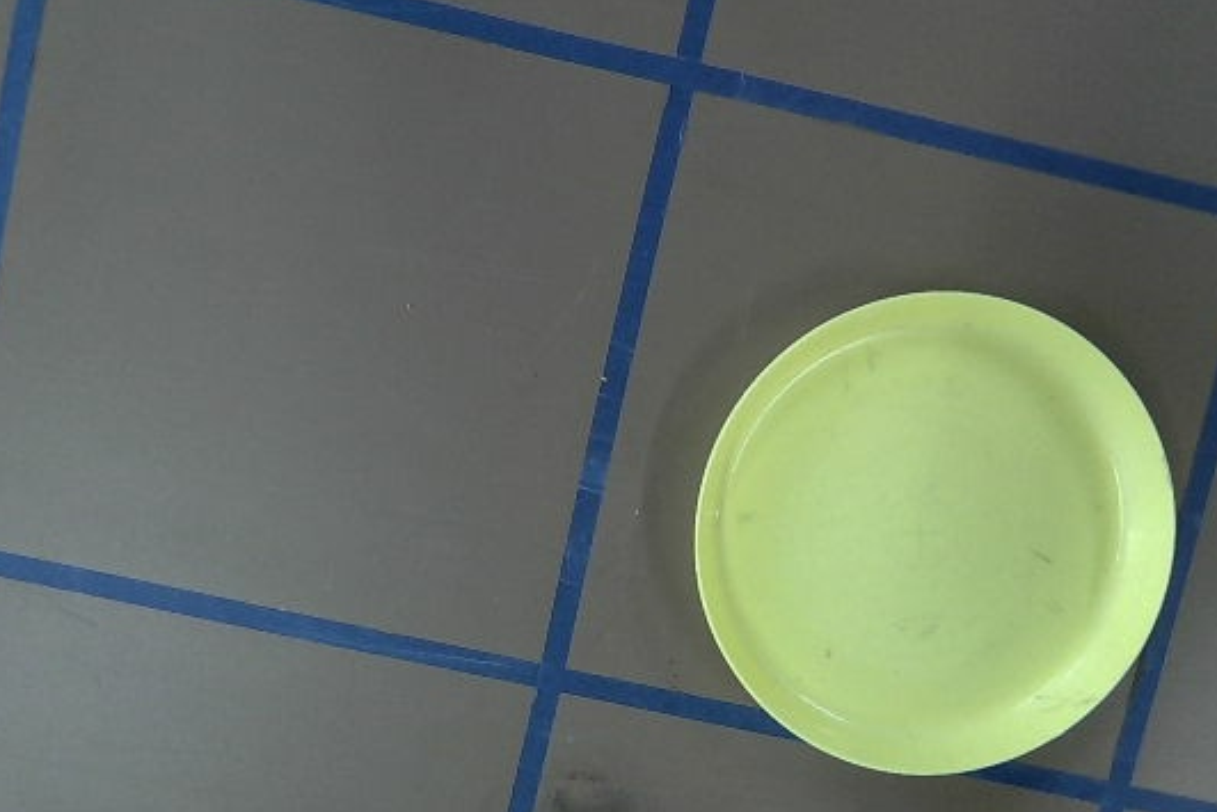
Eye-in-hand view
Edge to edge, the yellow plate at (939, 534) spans 0.186 metres.
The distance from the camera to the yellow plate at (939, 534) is 0.415 metres.
